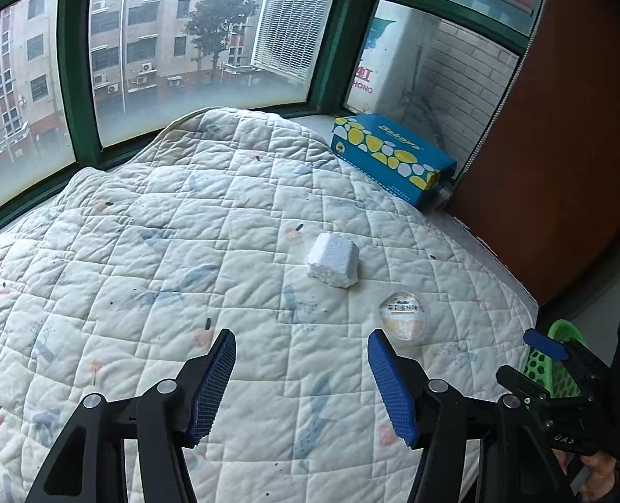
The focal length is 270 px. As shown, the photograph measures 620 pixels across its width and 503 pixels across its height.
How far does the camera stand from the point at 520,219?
1.254 feet

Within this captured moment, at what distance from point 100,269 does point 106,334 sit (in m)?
0.090

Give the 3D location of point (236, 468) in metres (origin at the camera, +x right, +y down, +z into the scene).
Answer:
(-0.061, 0.185, 0.170)

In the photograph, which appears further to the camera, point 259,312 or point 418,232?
point 418,232

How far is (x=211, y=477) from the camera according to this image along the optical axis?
15.8 cm

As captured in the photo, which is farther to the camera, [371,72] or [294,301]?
[371,72]

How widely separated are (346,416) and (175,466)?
22.0 centimetres

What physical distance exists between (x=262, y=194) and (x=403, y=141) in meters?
0.300

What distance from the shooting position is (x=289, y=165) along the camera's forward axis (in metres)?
0.468

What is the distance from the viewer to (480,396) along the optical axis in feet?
0.831

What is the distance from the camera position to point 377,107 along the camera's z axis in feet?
2.838

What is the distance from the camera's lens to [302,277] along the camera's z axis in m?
0.317

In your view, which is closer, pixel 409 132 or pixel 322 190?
pixel 322 190

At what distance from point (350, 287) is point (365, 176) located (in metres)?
0.267

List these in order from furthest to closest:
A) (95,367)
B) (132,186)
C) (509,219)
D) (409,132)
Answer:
(409,132) → (509,219) → (132,186) → (95,367)

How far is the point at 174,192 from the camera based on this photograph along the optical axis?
37.3cm

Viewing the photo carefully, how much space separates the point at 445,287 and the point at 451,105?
97.0 cm

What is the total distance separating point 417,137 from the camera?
518mm

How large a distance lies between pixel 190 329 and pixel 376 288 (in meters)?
0.224

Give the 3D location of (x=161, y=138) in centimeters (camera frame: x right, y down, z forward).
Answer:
(-27.2, -21.4, 41.7)

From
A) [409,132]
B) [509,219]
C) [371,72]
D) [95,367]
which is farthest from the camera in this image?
[371,72]

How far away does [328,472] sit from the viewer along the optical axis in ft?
0.597

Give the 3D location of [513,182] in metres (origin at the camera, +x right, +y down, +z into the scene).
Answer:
(0.361, -0.128, 0.369)
